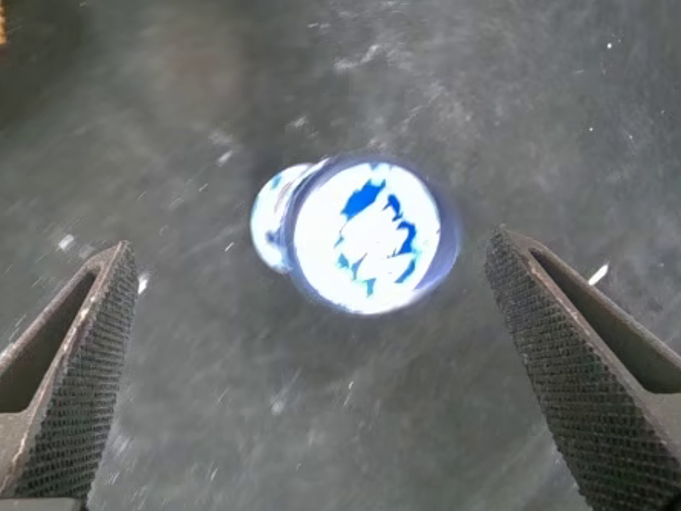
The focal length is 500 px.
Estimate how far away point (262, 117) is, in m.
0.217
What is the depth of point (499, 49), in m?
0.234
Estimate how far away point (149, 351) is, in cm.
22.2
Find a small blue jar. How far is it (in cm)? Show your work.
Location: (354, 227)
Edge pixels: (300, 288), (414, 169)
Apparent size = √((414 - 300)² + (288 - 169)²) = 165 px
True size ≈ 4.9 cm
Depth = focal length · true size / apparent size = 500 · 4.9 / 165 = 14.8 cm
